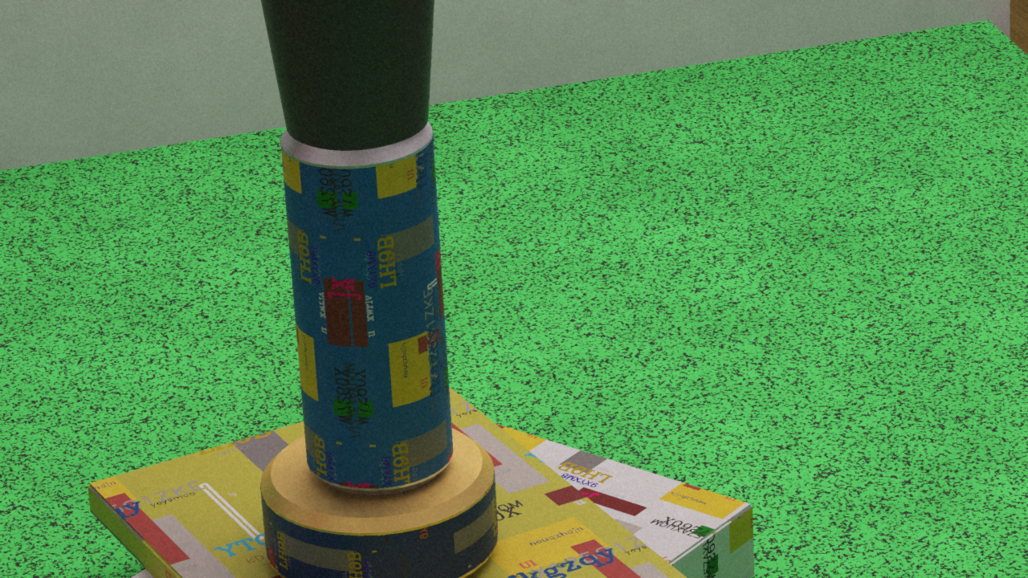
Depth-wise, of the can at pixel column 369, row 313 and the point at column 215, row 230, the nearer is the can at pixel column 369, row 313.
Depth-wise, of the point at column 989, row 156 and the point at column 620, row 572, the nearer is the point at column 620, row 572.
Depth-wise, of the point at column 440, row 483 and the point at column 188, row 391, the nearer is the point at column 440, row 483.
